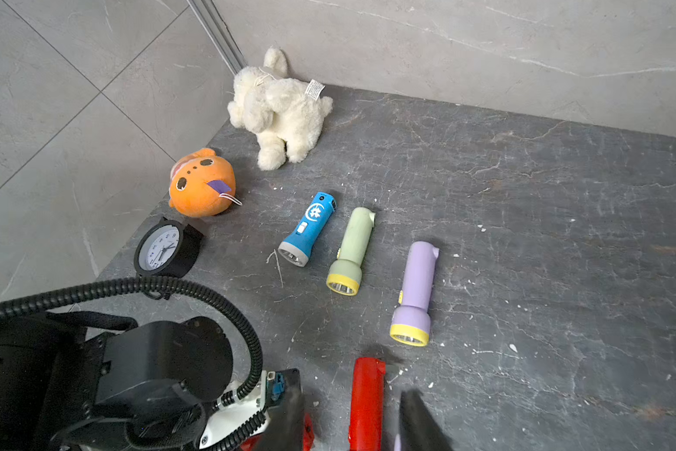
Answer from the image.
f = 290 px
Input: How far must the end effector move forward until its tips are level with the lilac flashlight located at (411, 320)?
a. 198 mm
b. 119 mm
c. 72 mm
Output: a
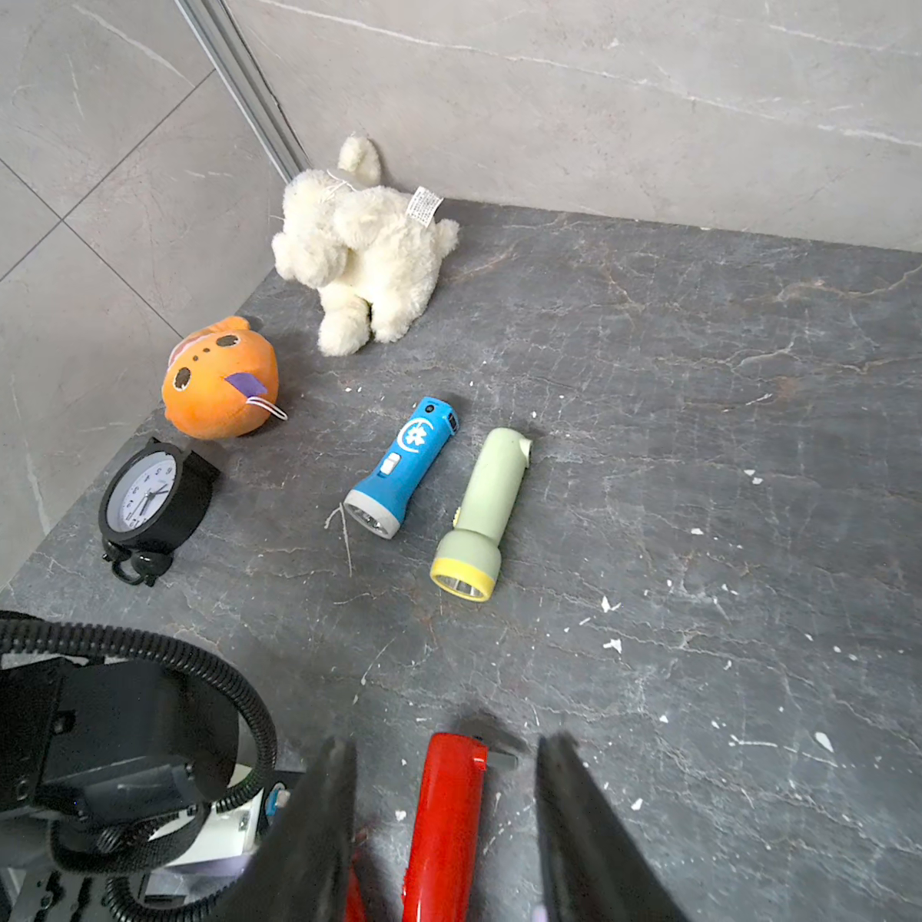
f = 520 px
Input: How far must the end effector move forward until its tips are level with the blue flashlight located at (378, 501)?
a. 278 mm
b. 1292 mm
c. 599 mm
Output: a
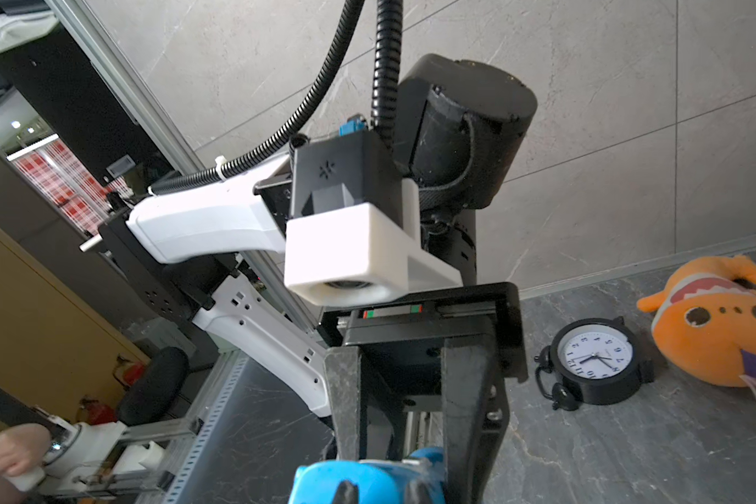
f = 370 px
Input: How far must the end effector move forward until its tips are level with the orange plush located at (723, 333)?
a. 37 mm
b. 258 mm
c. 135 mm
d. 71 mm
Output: b
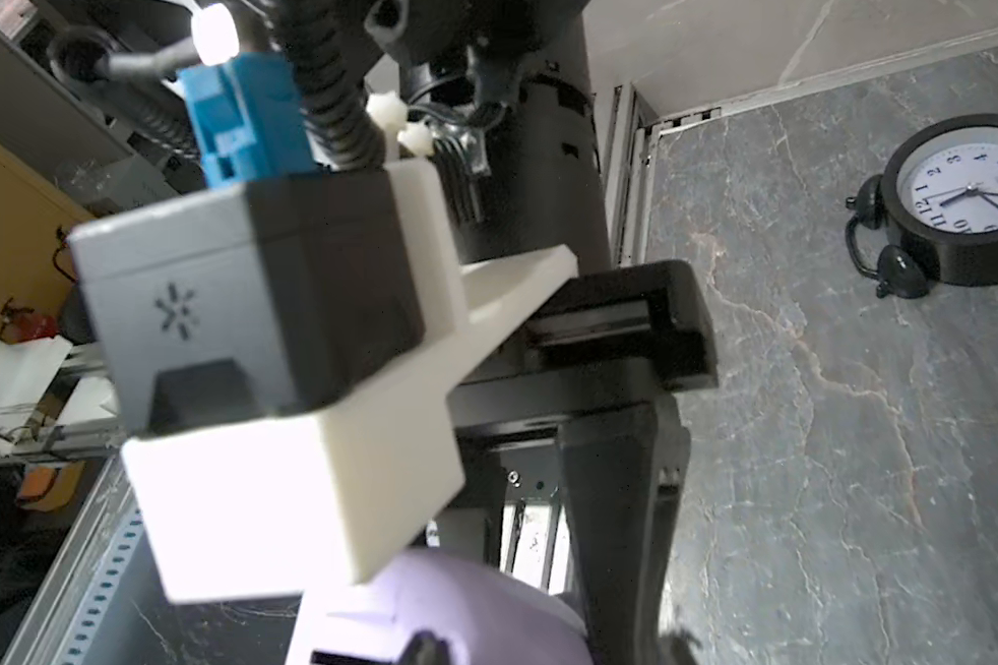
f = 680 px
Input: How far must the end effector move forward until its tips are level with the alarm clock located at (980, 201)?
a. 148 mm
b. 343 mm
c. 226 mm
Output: b
